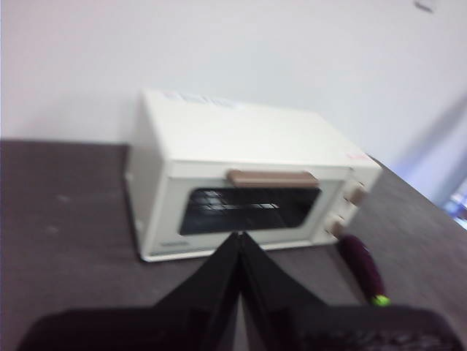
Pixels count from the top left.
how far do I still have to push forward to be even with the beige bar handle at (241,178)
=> About 27.7 centimeters, forward only.
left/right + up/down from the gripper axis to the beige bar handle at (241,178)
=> It's 0.2 centimeters right and 7.5 centimeters down in the gripper's frame.
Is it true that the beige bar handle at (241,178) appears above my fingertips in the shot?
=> Yes.
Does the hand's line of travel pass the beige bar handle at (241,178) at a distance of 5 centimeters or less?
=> no
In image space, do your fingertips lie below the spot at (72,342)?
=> No.
